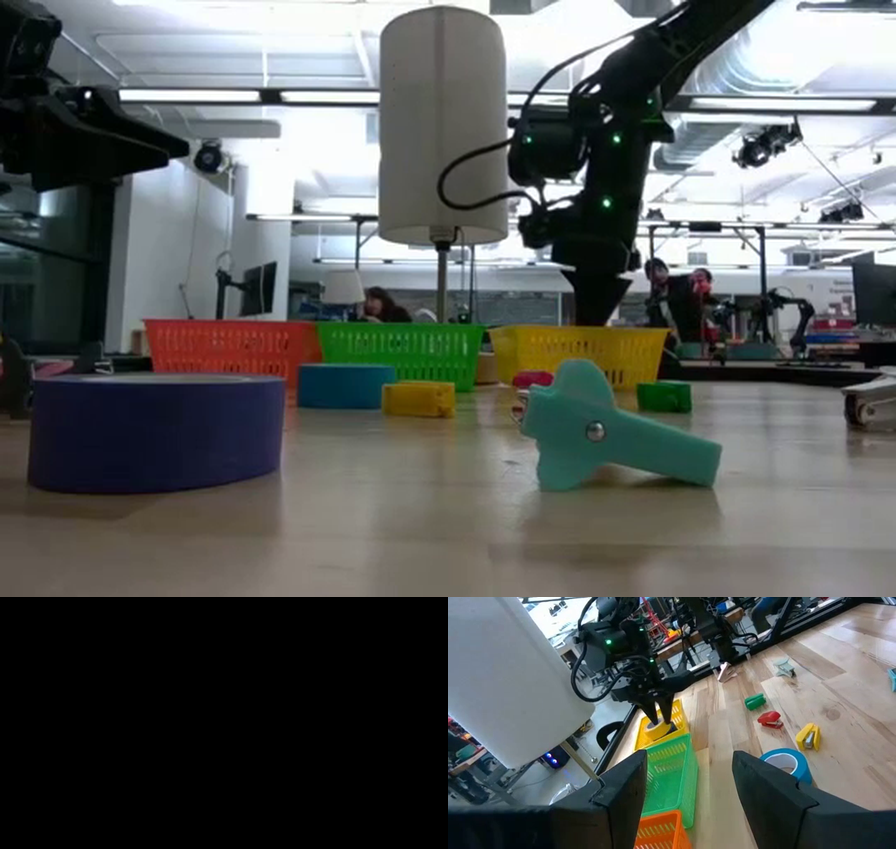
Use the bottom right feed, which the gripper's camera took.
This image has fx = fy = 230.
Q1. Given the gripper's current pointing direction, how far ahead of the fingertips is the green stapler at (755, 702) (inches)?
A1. 13.3in.

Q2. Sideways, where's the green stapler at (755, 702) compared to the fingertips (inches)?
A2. Right 5.9in.

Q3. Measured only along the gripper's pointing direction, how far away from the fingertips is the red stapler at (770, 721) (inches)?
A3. 10.0in.

